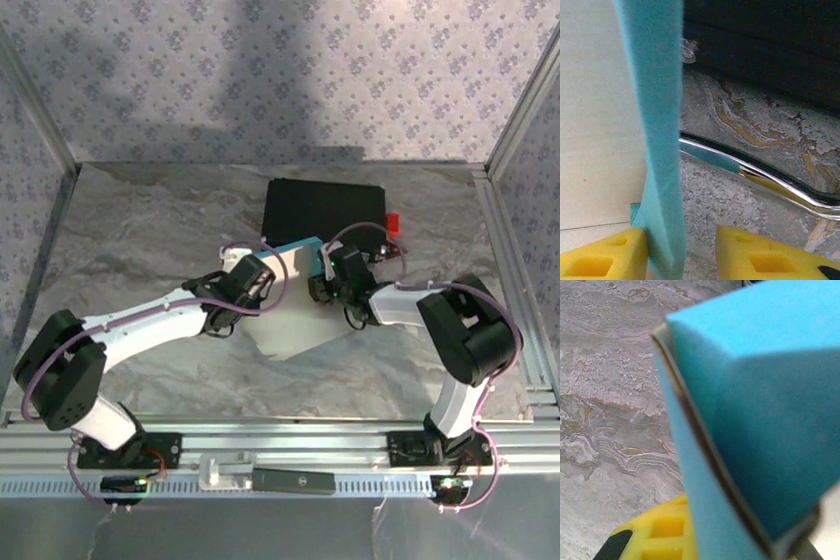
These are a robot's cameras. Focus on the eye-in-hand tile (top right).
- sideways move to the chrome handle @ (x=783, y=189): 4.0 centimeters to the right
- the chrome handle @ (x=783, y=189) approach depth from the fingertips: 1.4 centimeters
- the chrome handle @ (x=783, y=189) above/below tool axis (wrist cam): 1.2 centimeters up
